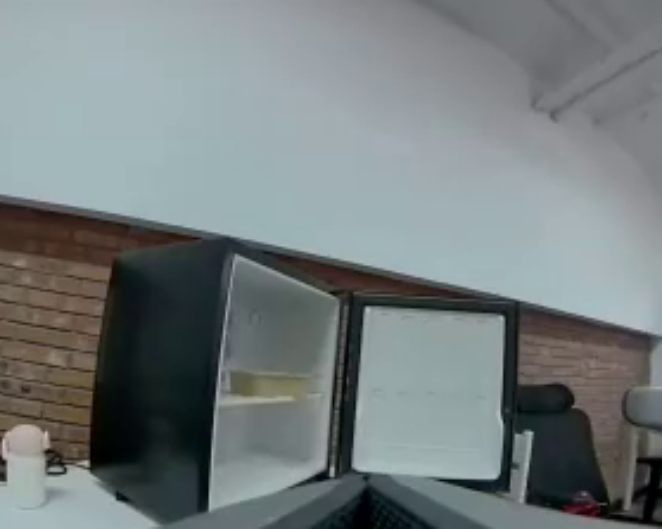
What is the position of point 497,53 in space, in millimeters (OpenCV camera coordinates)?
(1065, -1409, 2042)

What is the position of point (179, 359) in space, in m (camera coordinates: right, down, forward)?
(-0.242, 0.148, 0.536)

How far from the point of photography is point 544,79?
7.239ft

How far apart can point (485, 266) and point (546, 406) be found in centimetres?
77.6

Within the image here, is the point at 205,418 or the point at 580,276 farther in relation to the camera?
the point at 580,276

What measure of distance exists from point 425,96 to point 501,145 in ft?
1.77

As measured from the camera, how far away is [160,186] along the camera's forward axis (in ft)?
3.74

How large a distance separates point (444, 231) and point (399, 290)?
35.8 centimetres

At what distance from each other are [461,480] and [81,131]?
1508 mm

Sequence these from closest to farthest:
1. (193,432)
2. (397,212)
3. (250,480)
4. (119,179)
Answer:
(193,432), (250,480), (119,179), (397,212)

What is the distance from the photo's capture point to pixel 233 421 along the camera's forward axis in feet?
2.63

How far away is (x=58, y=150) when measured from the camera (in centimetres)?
102.5

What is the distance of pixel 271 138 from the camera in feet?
4.34

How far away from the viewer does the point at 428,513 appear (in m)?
0.08

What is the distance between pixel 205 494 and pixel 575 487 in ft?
5.15

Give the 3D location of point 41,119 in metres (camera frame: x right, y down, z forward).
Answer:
(-0.988, -0.504, 1.014)

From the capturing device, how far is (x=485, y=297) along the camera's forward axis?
159.4 centimetres

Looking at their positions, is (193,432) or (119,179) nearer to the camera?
(193,432)

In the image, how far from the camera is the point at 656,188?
274.0cm

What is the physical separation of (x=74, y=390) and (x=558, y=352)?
2.39m

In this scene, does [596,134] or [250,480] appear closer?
[250,480]

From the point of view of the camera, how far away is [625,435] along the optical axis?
2000 millimetres

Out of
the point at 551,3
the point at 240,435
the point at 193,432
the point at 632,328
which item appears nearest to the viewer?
the point at 193,432
